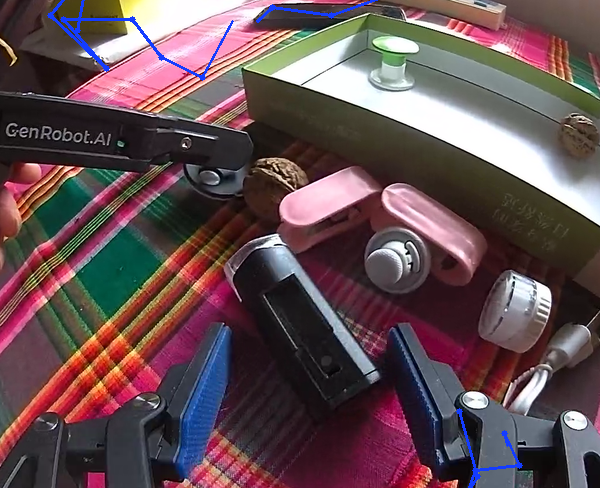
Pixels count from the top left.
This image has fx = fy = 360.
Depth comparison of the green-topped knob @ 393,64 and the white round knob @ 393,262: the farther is the green-topped knob.
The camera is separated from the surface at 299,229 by 0.137 meters.
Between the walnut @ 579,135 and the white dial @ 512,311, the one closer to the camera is the white dial.
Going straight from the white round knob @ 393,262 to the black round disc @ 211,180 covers 0.095 meters.
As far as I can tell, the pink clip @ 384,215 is 0.138 meters from the camera.
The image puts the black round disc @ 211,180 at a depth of 0.164 meters.
